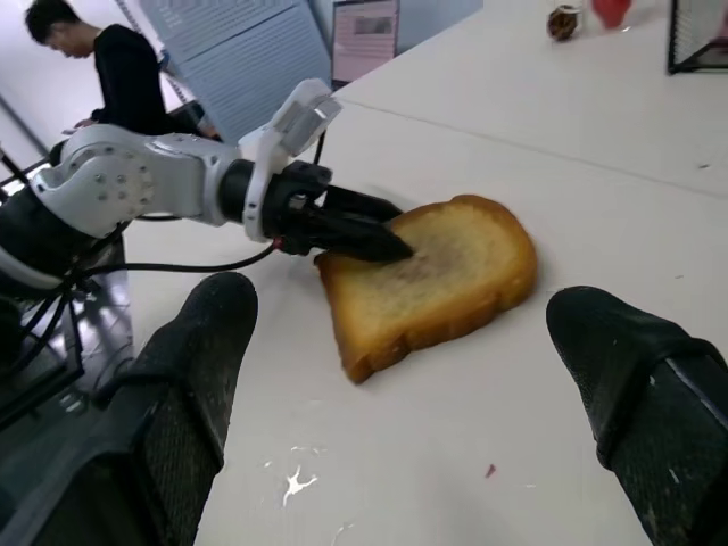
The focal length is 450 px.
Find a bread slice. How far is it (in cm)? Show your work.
Position in the image: (471, 270)
Opposite edges: (333, 320), (526, 232)
Size in pixels = √((526 − 333)² + (320 − 232)²) = 212 px
Real size ≈ 13.6 cm
Depth = focal length × real size / size in pixels = 450 × 13.6 / 212 = 28.9 cm
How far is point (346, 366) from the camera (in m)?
0.266
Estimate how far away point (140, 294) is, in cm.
45.3
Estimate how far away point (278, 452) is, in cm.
25.3
